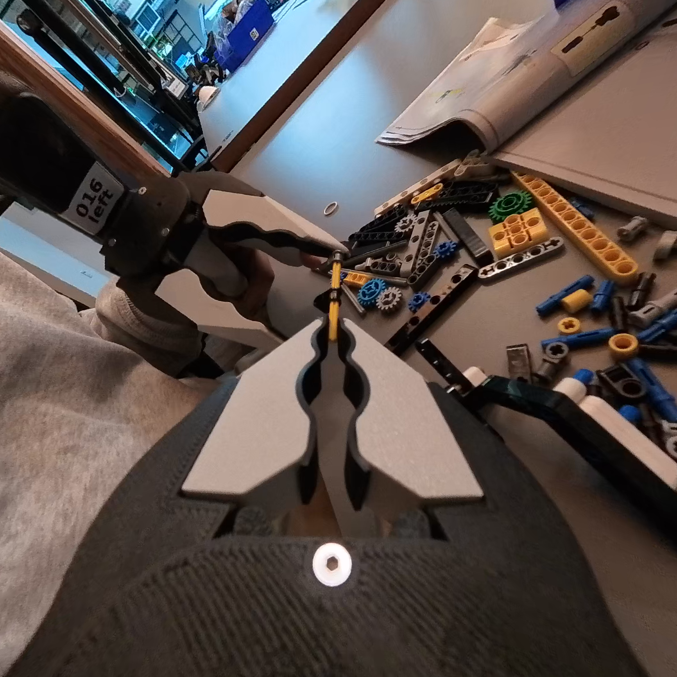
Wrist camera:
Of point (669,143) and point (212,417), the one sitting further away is point (669,143).
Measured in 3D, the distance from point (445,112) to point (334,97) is 31.6cm.
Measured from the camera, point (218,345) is 37.2cm away.
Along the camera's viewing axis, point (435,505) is 6.2cm out.
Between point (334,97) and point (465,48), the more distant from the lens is point (334,97).
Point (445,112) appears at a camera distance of 26.1cm.
